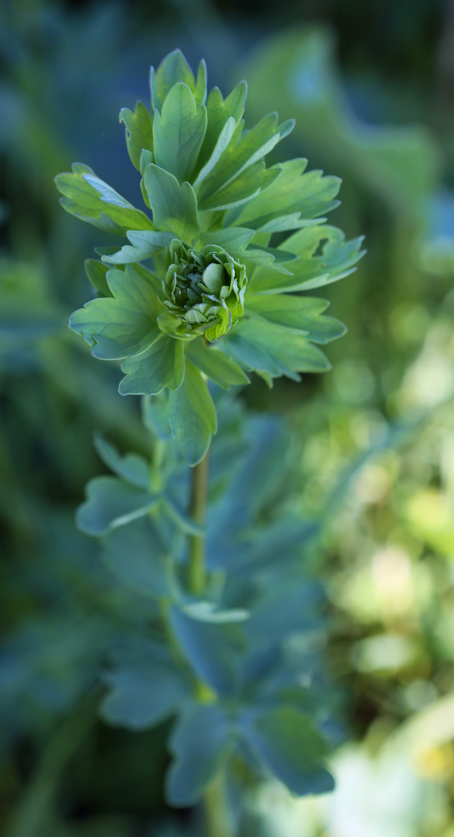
Out of the rosette of leaves at pixel (220, 221) and the green leaf at pixel (311, 262), the one that is bigger in person is the rosette of leaves.
The green leaf at pixel (311, 262) measures 0.013 metres across.
From where the picture was taken, the rosette of leaves at pixel (220, 221) is about 0.208 metres away.
